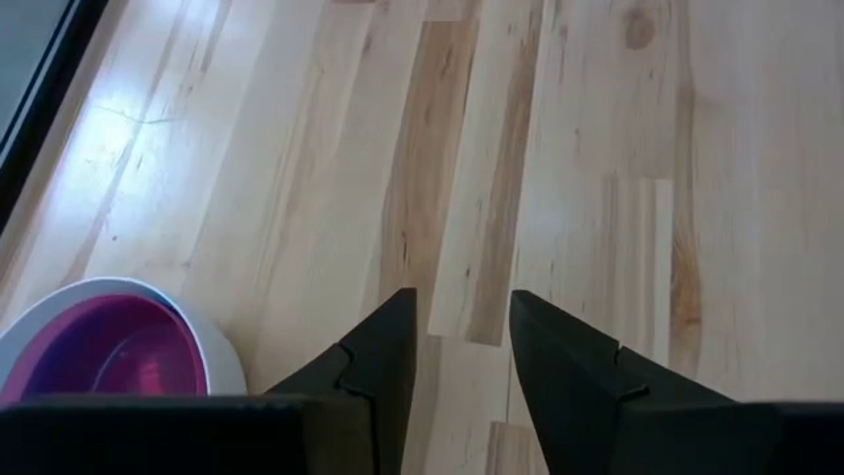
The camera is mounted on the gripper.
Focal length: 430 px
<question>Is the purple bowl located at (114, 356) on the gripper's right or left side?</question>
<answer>Left</answer>
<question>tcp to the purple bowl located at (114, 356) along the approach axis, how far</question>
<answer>13.9 centimetres</answer>
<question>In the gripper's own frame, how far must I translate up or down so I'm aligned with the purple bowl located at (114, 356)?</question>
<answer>Down by 11.1 centimetres</answer>
